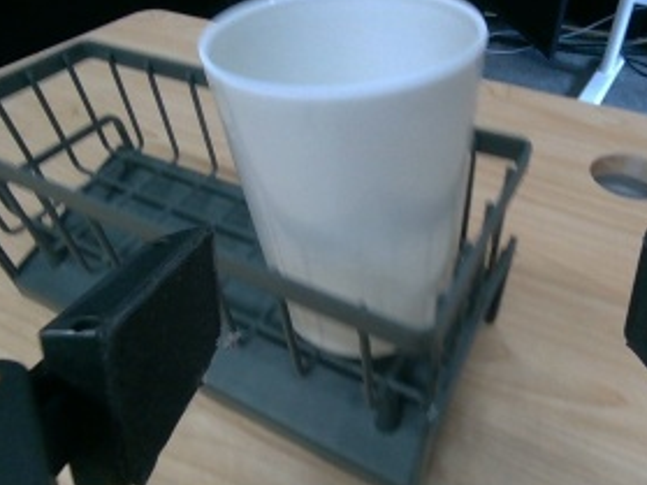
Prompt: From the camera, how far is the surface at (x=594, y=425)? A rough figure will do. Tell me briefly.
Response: I'd say 20 cm.

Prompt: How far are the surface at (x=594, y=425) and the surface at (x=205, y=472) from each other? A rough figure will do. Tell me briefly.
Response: Estimated: 16 cm.

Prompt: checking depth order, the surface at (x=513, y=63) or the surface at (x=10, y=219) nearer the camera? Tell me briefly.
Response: The surface at (x=10, y=219) is nearer the lens.

